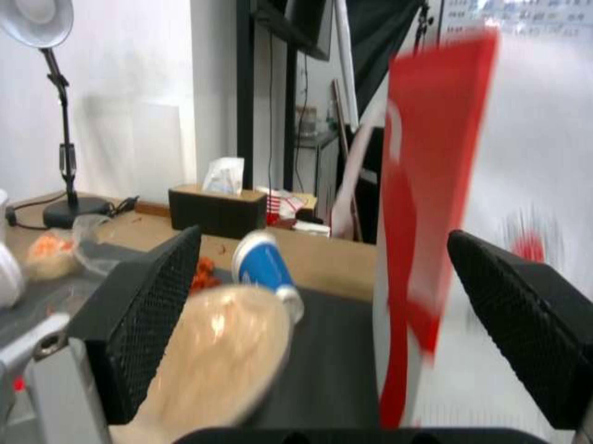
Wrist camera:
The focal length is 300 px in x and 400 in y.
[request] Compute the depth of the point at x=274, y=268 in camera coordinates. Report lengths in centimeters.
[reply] That's 47.8 centimeters.
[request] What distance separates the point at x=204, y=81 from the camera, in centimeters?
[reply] It's roughly 84.4 centimeters from the lens.
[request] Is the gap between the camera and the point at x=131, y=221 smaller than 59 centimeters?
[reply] Nope
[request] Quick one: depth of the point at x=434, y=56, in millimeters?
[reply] The point at x=434, y=56 sits about 207 millimeters away.
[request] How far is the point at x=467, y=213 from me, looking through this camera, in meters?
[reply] I'd say 0.188 meters.
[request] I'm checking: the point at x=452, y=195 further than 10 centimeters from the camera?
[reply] Yep
